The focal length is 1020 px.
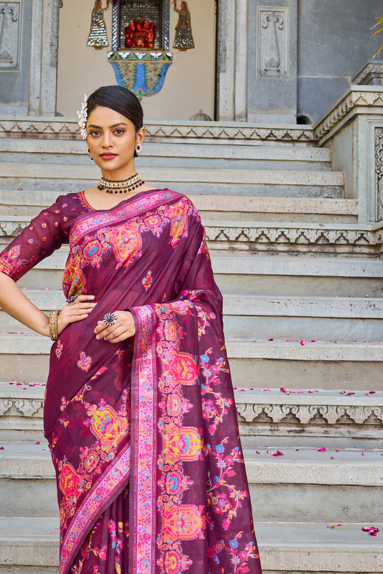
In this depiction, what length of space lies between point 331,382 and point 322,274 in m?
0.83

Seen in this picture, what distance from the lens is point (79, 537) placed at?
218 centimetres

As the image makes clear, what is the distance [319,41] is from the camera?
8609 mm

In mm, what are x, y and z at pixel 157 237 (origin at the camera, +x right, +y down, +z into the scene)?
(-75, -108, 2246)

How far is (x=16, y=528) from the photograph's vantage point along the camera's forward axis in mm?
3009

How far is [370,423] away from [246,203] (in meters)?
1.96

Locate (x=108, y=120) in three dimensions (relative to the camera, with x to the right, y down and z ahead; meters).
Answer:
(-0.19, -0.38, 2.28)

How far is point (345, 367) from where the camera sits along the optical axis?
425cm

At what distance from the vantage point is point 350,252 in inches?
208

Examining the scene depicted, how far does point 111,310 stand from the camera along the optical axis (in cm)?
221

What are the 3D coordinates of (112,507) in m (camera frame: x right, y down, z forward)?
(-0.17, 0.47, 2.17)

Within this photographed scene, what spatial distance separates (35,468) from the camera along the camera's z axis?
3207 mm

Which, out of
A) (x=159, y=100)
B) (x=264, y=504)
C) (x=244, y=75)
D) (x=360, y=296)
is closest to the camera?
(x=264, y=504)

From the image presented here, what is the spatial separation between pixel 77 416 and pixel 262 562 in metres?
1.01

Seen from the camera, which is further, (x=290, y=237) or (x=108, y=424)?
(x=290, y=237)

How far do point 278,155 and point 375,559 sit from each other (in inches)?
143

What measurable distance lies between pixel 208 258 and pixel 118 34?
385 inches

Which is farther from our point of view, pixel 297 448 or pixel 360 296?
pixel 360 296

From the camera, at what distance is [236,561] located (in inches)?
86.0

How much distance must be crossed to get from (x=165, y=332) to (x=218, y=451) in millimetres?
280

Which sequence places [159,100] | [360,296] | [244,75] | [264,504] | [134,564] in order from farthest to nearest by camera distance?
1. [159,100]
2. [244,75]
3. [360,296]
4. [264,504]
5. [134,564]

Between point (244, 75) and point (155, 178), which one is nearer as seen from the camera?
point (155, 178)

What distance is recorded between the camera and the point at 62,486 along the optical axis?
7.35 ft
